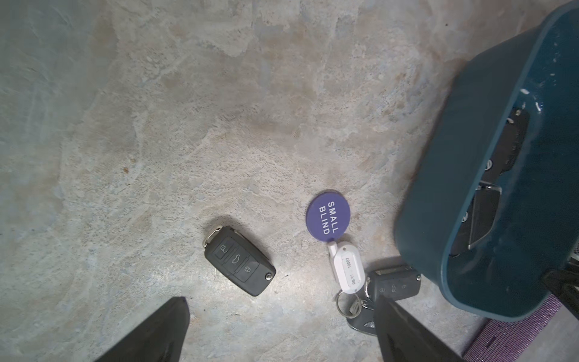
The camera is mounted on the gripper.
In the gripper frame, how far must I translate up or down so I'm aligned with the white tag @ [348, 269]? 0.072 meters down
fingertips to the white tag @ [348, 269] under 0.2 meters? Yes
